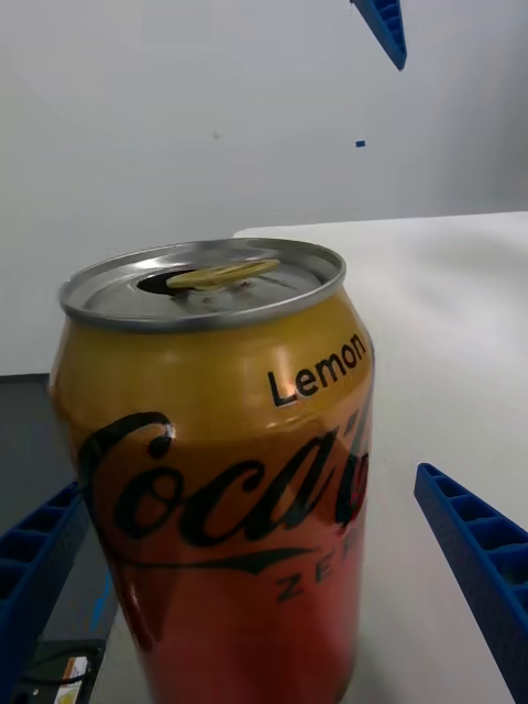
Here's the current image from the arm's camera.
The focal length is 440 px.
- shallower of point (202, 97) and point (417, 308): point (417, 308)
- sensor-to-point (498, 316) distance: 0.372 m
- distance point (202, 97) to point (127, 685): 1.605 m
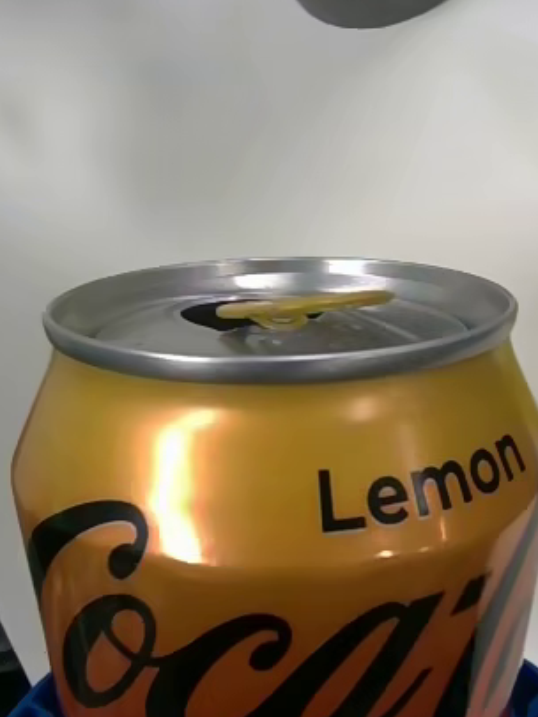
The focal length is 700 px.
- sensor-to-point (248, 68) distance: 0.540 m
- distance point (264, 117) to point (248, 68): 0.049 m
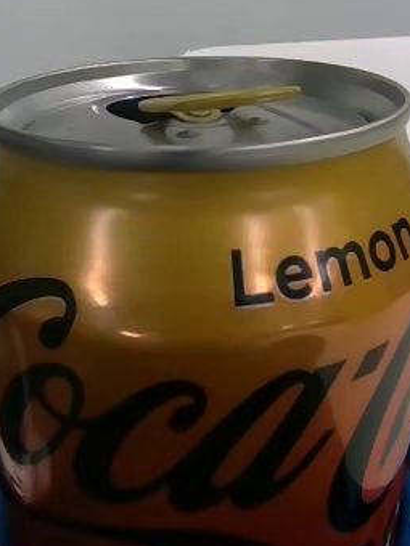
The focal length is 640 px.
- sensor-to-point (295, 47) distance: 0.751 m
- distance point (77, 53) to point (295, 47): 1.041 m
